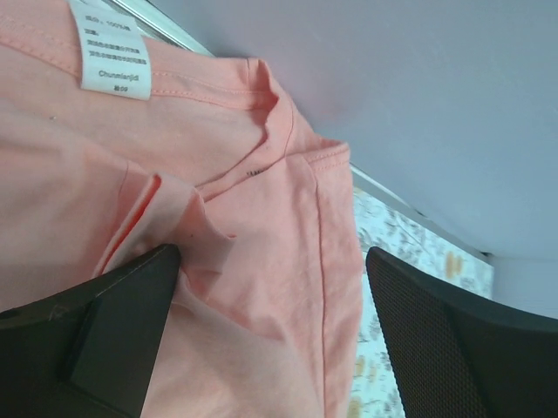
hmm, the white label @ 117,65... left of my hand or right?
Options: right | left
left
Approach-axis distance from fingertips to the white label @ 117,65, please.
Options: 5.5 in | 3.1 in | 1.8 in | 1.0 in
1.8 in
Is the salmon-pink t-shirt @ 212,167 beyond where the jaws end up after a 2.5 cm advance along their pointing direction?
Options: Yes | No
Yes
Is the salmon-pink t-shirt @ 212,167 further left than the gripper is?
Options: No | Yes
Yes
